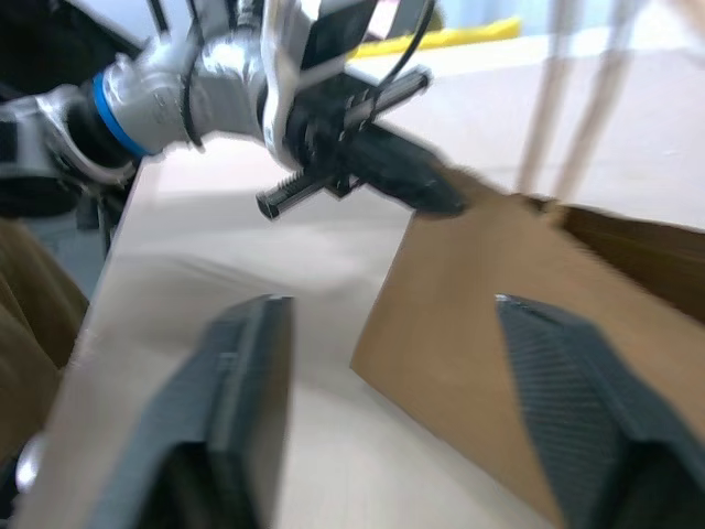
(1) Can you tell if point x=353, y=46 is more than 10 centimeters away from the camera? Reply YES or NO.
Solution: YES
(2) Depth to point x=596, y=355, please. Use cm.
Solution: Looks like 7.1 centimeters.
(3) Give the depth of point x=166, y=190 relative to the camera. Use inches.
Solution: 16.6 inches, roughly.
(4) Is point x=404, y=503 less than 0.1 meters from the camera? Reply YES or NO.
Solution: NO
